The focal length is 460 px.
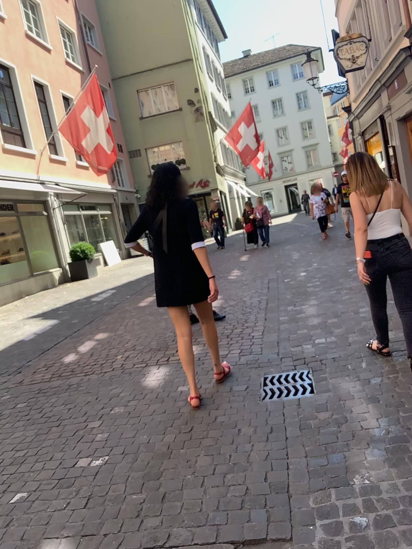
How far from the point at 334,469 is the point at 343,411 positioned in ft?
1.94

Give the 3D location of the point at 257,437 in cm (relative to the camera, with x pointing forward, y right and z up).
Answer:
(263, 29, -95)

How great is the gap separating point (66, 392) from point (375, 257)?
273 centimetres

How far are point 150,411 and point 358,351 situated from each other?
170 centimetres

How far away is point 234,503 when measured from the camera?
81.8 inches

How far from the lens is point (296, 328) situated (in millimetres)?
4699

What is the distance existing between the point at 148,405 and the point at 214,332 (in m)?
0.75

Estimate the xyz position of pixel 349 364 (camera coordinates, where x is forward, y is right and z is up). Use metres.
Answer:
(3.44, 1.07, -0.69)

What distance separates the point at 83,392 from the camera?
3.86 metres

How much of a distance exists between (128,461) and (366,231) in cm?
210

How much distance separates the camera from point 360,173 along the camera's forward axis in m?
3.12

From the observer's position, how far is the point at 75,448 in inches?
112

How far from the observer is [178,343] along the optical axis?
3219 mm

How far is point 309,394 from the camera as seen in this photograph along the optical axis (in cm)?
311

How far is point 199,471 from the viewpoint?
93.7 inches

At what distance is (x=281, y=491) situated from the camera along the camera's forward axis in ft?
6.93

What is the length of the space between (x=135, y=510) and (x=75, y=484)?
47cm

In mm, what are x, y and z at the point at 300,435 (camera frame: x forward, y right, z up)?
(2568, 524, -910)
